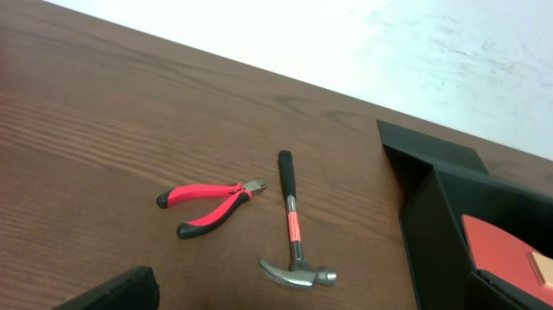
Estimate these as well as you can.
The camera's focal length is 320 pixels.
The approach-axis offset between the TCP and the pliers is 8 inches.
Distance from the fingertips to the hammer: 7 inches.
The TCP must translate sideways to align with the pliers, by 3 inches to the left.
